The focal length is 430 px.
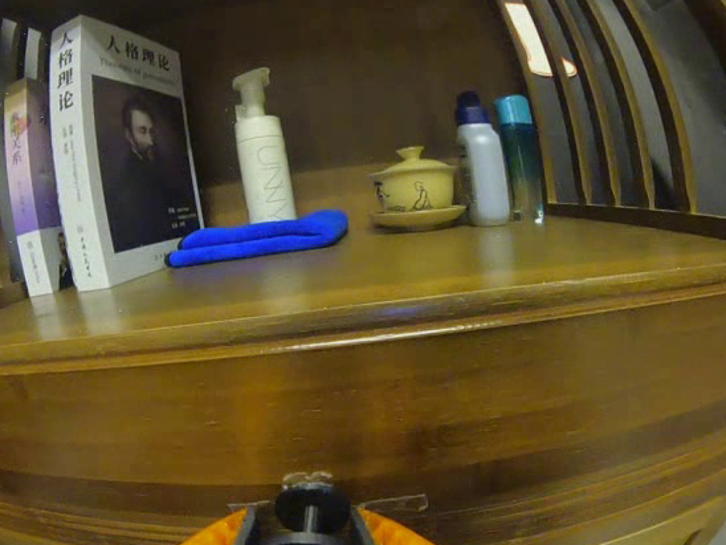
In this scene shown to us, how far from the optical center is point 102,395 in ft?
0.427

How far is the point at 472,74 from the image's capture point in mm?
473

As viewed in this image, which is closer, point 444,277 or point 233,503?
point 233,503

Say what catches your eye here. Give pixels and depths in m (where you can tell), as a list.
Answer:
- drawer (354, 462): 0.136 m
- tabletop (502, 264)

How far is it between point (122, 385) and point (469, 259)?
16.5 centimetres

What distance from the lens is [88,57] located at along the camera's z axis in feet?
0.836

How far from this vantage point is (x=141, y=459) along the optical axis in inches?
5.18

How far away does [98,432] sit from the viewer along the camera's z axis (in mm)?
131

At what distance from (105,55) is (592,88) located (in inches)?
16.50

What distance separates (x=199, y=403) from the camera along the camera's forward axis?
132mm

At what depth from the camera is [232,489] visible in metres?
0.133

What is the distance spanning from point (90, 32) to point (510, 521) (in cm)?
46.1

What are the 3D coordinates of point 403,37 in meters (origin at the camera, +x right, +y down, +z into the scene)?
(0.061, -0.335, 0.463)

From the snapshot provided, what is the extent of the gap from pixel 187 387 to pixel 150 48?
15.92 inches

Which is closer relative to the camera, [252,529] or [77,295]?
[252,529]

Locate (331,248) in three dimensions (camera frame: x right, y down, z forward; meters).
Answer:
(-0.022, -0.020, 0.319)

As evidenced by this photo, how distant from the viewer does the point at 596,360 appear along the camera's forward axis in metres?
0.136

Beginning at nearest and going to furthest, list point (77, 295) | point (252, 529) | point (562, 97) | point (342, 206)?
1. point (252, 529)
2. point (77, 295)
3. point (562, 97)
4. point (342, 206)
